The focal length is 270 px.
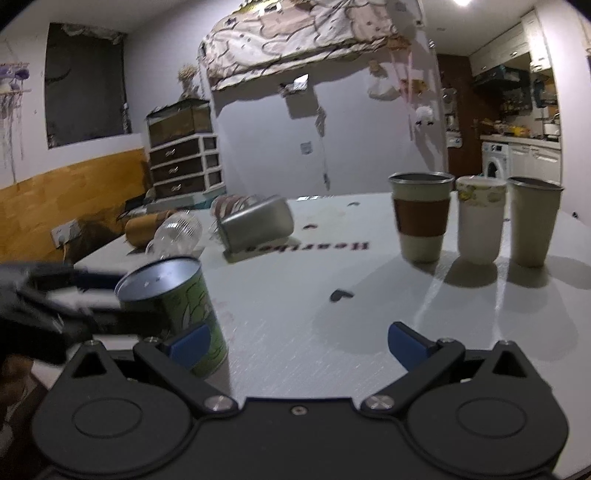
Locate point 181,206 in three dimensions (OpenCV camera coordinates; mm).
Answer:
(-562, -236, 1188)

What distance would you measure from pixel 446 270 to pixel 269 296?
21.0 cm

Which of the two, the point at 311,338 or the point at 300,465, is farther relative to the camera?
the point at 311,338

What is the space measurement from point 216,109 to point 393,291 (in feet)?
4.537

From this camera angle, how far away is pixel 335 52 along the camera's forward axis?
98.8 cm

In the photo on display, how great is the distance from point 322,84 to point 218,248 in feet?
3.418

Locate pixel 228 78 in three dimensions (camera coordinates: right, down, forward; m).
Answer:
(-0.369, -0.892, 1.132)

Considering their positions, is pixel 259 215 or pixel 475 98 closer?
pixel 259 215

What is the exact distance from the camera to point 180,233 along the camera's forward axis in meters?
0.407

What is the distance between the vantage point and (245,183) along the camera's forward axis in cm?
139.3

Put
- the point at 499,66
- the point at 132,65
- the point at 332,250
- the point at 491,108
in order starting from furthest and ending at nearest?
1. the point at 491,108
2. the point at 499,66
3. the point at 132,65
4. the point at 332,250

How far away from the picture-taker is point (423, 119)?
3.384 feet

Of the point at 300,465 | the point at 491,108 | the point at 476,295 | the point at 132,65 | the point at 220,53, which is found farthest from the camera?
the point at 491,108

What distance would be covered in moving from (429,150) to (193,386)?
4.375 feet

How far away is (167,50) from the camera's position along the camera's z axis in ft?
3.730

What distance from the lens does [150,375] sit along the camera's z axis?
0.072 meters

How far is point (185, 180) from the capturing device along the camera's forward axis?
3.988 feet

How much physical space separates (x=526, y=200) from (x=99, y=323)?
39.2 centimetres

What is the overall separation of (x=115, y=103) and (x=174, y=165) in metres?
0.755

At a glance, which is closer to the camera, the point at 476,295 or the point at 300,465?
the point at 300,465

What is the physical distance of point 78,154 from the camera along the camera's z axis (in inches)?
38.19

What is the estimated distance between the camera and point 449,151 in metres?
2.779

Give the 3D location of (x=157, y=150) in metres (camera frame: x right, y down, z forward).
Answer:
(-0.727, -0.539, 1.178)
